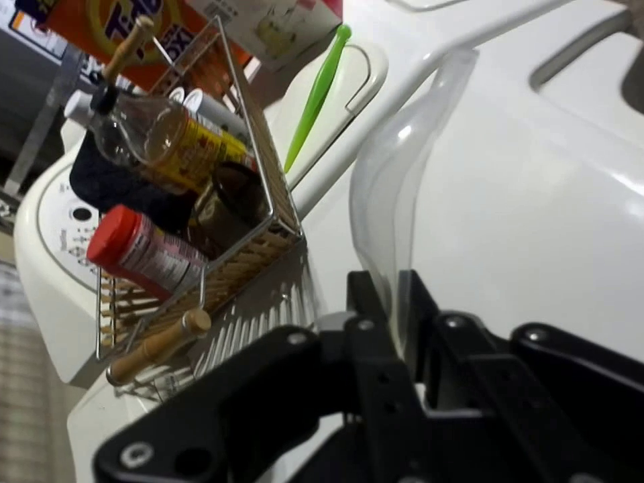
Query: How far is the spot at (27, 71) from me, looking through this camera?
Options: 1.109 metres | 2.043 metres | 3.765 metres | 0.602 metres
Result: 1.109 metres
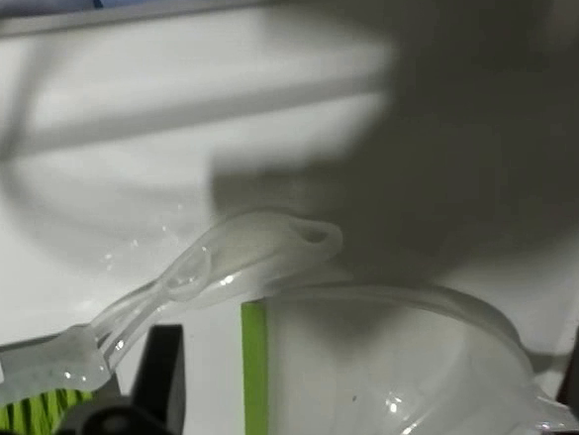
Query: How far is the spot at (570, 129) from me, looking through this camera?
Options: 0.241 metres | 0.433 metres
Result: 0.433 metres
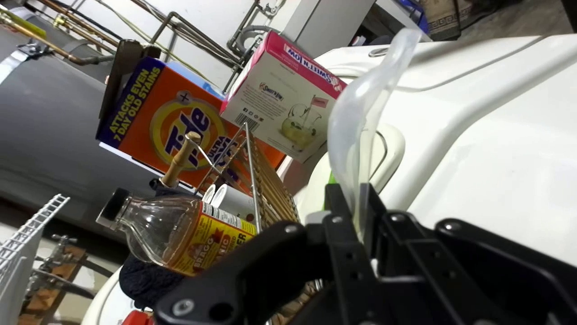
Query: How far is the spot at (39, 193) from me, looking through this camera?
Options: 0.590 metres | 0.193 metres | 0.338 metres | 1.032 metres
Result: 1.032 metres
